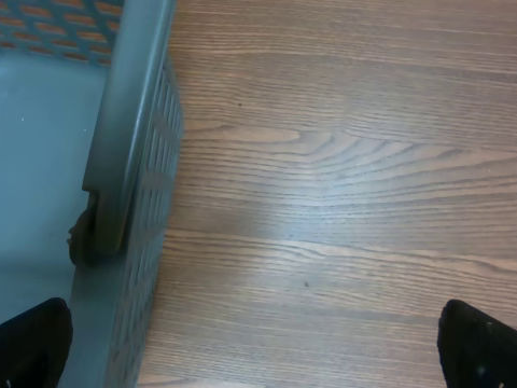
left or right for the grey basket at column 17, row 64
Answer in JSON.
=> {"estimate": "left"}
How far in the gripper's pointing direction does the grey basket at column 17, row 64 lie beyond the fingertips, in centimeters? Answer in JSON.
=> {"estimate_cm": 34}
